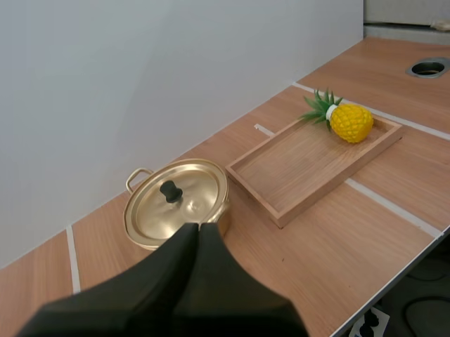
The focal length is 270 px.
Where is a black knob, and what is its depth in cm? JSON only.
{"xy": [170, 190], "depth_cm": 39.4}
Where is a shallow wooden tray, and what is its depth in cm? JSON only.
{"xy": [302, 169], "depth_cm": 46.3}
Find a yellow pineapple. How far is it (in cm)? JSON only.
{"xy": [351, 121], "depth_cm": 43.4}
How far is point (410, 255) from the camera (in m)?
0.32
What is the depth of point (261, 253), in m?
0.39
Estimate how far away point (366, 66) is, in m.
0.64
